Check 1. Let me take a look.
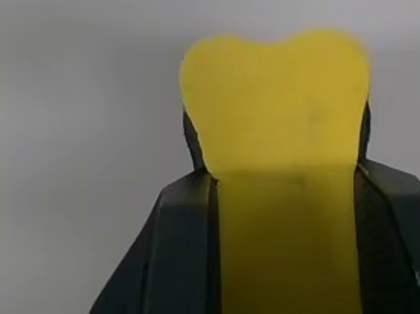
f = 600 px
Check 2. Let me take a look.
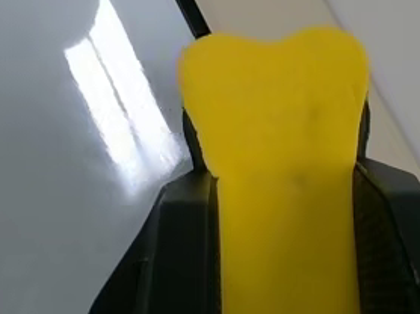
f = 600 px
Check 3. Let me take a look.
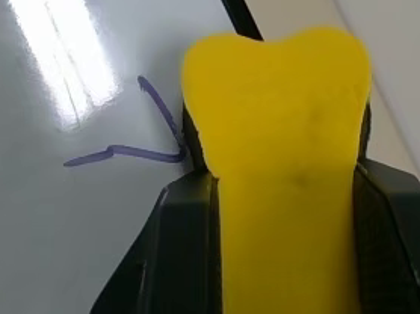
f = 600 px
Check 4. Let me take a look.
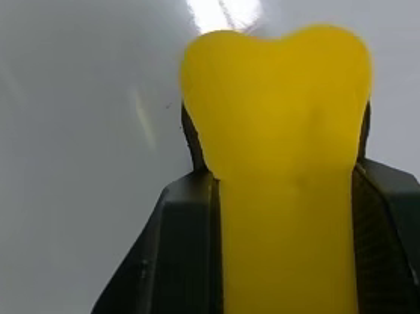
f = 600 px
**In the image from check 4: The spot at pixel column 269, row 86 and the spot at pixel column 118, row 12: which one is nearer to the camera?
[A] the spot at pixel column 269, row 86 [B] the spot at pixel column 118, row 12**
[A]

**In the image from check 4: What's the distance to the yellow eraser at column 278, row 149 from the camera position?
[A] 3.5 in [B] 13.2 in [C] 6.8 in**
[A]

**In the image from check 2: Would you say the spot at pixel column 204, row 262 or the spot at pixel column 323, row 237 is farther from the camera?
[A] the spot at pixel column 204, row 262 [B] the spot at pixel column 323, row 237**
[B]

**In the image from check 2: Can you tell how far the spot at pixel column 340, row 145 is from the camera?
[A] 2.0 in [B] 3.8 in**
[B]

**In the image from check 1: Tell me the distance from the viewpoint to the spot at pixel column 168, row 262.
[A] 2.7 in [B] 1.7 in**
[A]

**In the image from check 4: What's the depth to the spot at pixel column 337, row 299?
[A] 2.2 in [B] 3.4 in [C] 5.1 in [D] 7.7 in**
[B]

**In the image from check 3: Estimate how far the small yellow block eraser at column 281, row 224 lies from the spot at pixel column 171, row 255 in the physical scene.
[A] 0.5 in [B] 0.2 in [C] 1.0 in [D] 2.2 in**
[C]

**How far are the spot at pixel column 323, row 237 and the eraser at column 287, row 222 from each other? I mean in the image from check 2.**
0.2 in

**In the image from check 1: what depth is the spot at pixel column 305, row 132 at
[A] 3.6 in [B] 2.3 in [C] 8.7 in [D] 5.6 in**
[A]

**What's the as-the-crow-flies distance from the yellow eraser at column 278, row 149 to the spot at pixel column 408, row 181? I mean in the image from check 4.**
0.8 in

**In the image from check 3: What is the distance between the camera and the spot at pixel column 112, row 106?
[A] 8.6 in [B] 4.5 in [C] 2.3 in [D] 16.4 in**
[B]

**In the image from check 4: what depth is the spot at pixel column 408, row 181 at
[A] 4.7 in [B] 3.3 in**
[B]

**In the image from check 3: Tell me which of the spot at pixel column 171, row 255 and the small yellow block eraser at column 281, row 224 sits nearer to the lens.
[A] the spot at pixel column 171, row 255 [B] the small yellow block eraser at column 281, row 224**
[A]

